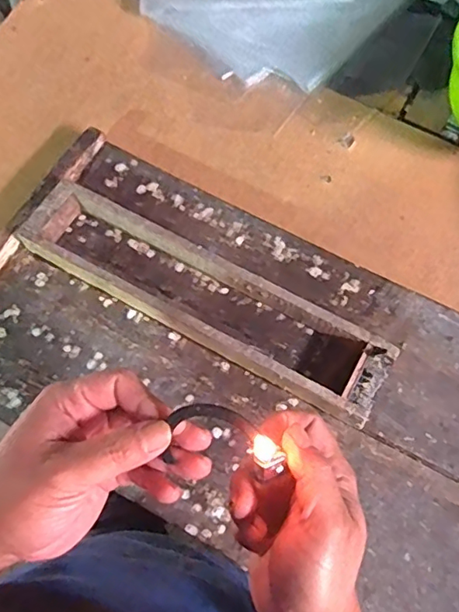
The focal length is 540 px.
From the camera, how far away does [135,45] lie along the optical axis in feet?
2.563

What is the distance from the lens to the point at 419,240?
65.3cm

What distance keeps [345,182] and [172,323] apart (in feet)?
0.983

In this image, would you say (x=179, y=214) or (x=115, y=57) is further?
(x=115, y=57)

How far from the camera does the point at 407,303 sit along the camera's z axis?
1.938 feet

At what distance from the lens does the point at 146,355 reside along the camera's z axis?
0.593 meters

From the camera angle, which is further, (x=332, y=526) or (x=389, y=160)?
(x=389, y=160)

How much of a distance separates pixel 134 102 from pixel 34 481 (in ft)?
1.971

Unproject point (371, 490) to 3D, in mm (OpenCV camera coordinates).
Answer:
(146, 188, 524)

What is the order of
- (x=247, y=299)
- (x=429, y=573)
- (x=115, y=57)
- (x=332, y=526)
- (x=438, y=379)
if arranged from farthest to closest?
1. (x=115, y=57)
2. (x=247, y=299)
3. (x=438, y=379)
4. (x=429, y=573)
5. (x=332, y=526)

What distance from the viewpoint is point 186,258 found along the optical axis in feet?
2.007

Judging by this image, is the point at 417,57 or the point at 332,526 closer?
the point at 332,526

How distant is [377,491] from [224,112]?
1.691ft

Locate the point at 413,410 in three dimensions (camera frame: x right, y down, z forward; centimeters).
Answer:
(19.6, 11.2, 54.9)

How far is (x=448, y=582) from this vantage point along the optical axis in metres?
0.484

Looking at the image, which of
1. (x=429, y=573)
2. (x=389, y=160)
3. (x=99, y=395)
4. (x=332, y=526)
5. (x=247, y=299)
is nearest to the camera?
(x=332, y=526)

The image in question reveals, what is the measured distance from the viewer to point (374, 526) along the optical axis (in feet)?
1.672

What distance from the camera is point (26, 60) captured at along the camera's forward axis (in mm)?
777

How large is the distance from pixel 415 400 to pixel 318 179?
1.018 feet

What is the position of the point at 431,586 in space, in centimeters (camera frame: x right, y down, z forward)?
(19.3, 26.9, 48.1)

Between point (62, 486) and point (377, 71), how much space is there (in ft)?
2.208

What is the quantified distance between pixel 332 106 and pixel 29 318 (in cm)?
46.9

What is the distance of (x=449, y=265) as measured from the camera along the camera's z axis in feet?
2.094
